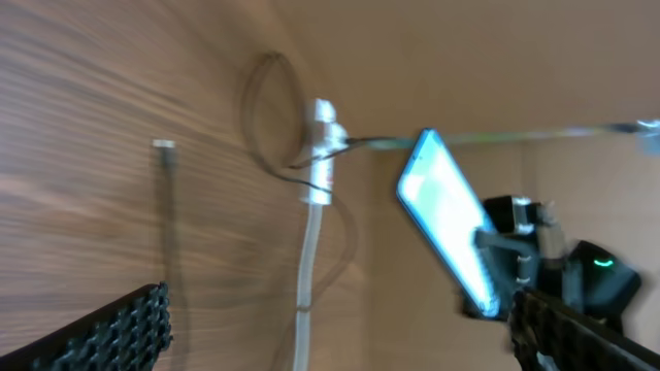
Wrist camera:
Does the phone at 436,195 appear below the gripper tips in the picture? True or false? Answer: false
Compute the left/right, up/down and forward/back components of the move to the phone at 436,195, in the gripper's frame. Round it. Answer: 8 cm right; 4 cm down; 14 cm forward
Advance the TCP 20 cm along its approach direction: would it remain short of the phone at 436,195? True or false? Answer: false
